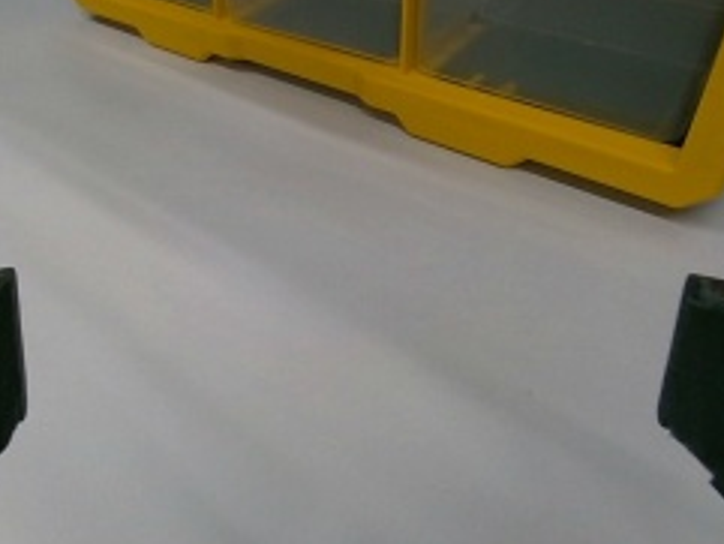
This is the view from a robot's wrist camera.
camera to pixel <214, 151> distance pls
A. 0.30 meters
B. 0.65 meters
A
Estimate the true distance between pixel <710, 341> and pixel <362, 332>.
A. 0.15 meters
B. 0.23 meters
A
What distance is pixel <298, 524> from the camera at?
A. 0.35 meters
B. 0.18 meters
C. 0.09 meters
D. 0.68 meters
B
